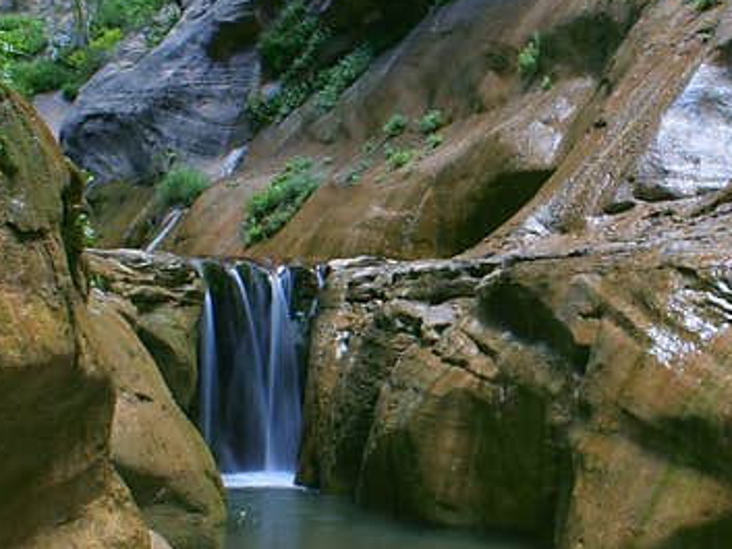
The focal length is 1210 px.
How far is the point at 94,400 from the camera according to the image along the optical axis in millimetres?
5400

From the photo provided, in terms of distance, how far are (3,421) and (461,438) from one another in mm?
5509

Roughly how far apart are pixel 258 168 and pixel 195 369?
11.0 metres

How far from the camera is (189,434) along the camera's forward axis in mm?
9742

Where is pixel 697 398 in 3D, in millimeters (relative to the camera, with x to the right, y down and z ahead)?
(1909, 709, 6772)

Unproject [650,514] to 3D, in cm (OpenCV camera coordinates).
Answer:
(166, 141, 687)

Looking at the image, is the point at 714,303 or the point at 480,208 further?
the point at 480,208

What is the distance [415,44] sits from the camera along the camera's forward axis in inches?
852

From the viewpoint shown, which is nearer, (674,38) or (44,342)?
(44,342)

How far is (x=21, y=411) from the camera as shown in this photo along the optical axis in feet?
15.3

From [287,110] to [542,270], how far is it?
16.5 metres

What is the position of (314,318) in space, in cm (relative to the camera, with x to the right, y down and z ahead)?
(-55, 49, 1360)

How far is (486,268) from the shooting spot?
10.2 metres

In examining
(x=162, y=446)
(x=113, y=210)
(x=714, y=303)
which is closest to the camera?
(x=714, y=303)

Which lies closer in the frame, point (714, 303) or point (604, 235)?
point (714, 303)

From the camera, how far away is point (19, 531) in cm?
492

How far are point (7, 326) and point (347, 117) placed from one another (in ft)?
58.4

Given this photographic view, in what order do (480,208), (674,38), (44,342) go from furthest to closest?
1. (480,208)
2. (674,38)
3. (44,342)

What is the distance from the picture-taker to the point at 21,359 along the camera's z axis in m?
4.52

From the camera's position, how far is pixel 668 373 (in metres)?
7.10

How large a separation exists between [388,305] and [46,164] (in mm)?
6318

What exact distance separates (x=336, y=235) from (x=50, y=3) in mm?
25719

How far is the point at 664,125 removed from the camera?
10594 millimetres
